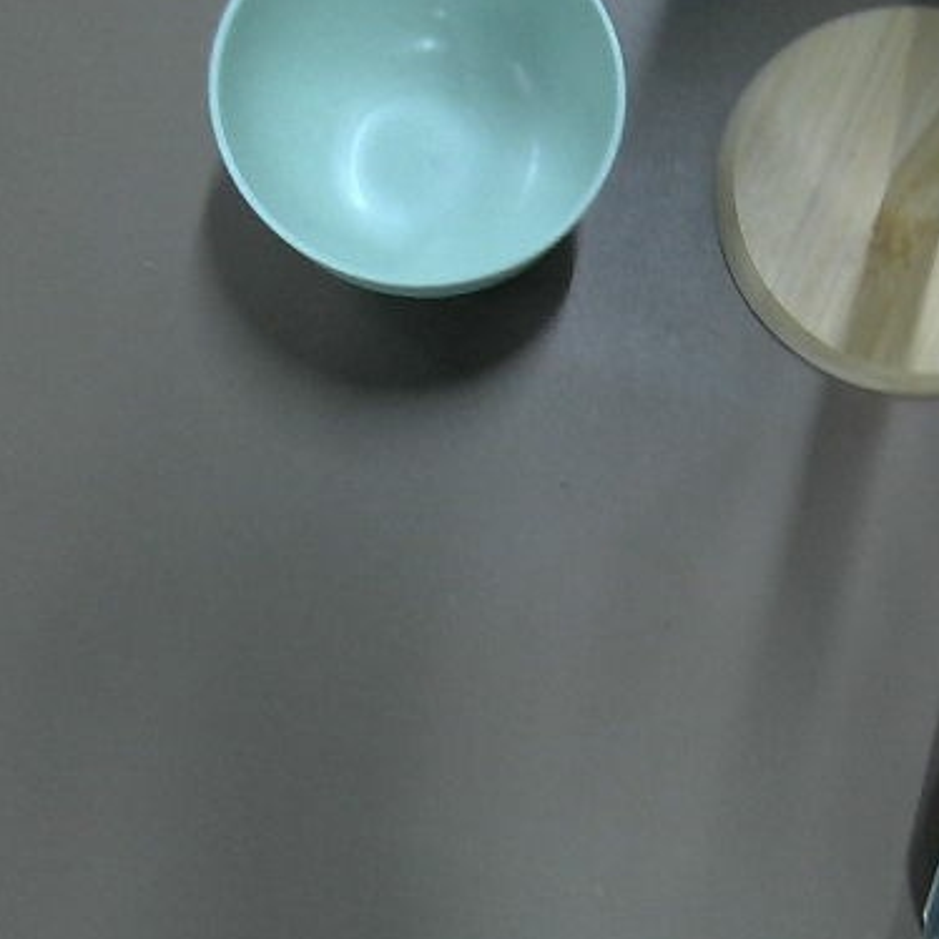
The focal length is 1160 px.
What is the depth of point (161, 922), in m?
0.397
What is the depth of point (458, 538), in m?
0.418
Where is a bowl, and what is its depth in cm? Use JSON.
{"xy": [423, 141], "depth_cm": 41.8}
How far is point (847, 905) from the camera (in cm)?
41.5
